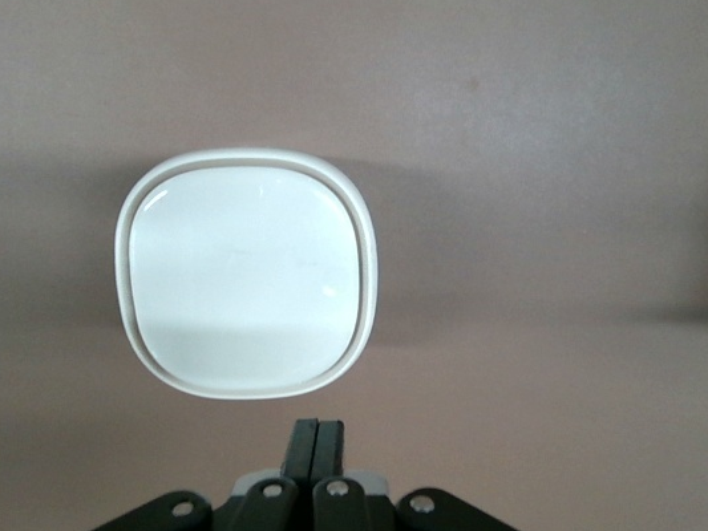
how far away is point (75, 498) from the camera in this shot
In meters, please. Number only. 0.440
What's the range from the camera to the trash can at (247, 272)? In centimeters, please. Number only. 25.9
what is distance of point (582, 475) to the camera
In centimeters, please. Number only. 45.7
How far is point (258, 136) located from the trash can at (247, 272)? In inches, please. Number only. 6.0
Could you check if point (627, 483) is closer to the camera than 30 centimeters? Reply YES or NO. NO
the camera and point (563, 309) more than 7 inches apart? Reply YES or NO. YES
